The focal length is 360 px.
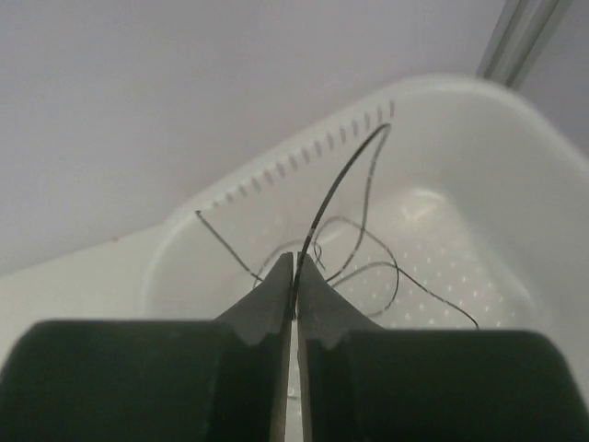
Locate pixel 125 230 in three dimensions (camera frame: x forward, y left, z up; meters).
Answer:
(0.439, 0.209, -0.006)

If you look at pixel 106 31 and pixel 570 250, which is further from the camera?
pixel 570 250

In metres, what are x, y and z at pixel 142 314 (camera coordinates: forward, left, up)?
(0.267, 0.115, -0.066)

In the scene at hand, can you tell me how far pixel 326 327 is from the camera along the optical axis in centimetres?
7.8

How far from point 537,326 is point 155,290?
0.354 meters

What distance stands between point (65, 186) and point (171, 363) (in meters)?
0.375

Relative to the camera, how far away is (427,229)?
40.6 centimetres

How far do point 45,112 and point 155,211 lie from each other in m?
0.173

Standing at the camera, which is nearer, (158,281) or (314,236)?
(158,281)

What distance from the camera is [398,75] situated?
330mm

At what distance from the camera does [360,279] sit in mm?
398

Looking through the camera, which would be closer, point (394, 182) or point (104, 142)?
point (104, 142)

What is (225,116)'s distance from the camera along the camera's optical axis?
31.8cm

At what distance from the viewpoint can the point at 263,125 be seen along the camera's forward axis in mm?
342

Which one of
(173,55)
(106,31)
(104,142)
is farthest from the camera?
(104,142)

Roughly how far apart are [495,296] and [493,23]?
257mm

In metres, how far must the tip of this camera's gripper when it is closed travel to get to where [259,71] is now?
0.196

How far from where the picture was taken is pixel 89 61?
0.238 meters

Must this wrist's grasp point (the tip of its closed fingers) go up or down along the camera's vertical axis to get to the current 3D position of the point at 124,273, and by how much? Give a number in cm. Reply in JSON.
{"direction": "down", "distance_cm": 4.3}

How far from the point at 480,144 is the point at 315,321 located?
0.997ft

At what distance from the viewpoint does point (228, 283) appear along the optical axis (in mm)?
350

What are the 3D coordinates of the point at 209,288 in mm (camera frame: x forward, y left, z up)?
(322, 77, -57)

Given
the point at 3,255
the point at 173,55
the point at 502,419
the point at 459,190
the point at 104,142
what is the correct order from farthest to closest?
the point at 3,255
the point at 459,190
the point at 104,142
the point at 173,55
the point at 502,419

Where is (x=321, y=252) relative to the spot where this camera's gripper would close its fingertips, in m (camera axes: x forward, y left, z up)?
(0.267, -0.032, -0.014)

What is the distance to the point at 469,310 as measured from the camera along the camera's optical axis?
0.368 m

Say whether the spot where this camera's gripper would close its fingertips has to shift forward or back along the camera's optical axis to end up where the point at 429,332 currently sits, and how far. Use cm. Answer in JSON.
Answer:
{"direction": "back", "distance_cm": 11.5}

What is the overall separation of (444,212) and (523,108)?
140 mm
